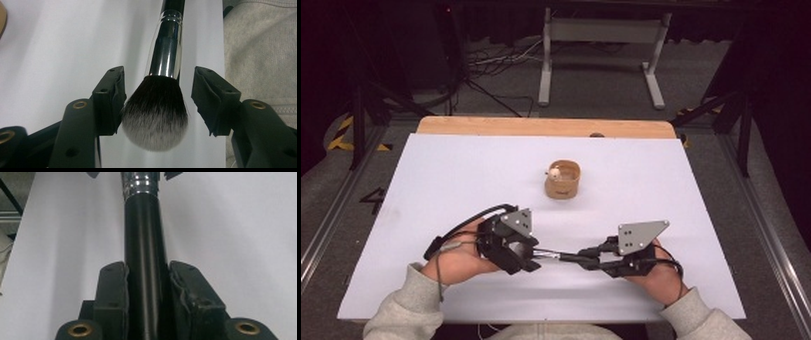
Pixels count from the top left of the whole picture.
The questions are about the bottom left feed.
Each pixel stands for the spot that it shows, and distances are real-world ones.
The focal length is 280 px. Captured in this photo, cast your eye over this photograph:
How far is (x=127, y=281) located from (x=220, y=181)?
28.1 cm

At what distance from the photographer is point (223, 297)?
21.0 centimetres

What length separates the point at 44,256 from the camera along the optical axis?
22.2 centimetres

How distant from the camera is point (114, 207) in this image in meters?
0.281

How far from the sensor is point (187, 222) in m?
0.274

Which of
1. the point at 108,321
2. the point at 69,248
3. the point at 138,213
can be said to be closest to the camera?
the point at 108,321

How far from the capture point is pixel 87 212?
10.66 inches

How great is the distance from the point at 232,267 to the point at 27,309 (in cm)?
16.2

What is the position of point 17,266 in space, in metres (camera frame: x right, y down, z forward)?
(-0.104, 0.008, 0.211)

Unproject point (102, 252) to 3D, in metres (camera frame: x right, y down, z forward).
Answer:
(-0.039, -0.003, 0.232)

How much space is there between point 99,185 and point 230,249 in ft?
0.517

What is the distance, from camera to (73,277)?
0.209 meters

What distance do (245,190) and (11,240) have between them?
0.929 feet

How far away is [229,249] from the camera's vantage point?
251 mm

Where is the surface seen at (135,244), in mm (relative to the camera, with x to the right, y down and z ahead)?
(-5, -4, 101)

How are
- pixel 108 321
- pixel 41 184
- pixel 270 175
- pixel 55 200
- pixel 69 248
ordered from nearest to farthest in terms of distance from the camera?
pixel 108 321
pixel 69 248
pixel 55 200
pixel 41 184
pixel 270 175

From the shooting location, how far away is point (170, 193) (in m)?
0.310

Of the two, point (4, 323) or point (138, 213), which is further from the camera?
point (4, 323)

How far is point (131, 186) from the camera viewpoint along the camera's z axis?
0.130 metres

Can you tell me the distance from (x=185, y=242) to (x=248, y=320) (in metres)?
0.180

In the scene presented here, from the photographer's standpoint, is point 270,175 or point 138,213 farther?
point 270,175
